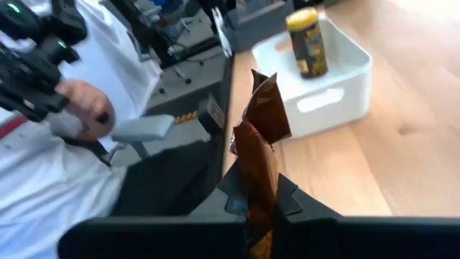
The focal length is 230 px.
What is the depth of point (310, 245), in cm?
5.0
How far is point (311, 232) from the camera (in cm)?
5.0
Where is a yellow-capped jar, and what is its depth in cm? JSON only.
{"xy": [302, 25], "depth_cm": 36.2}
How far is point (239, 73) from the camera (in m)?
0.576
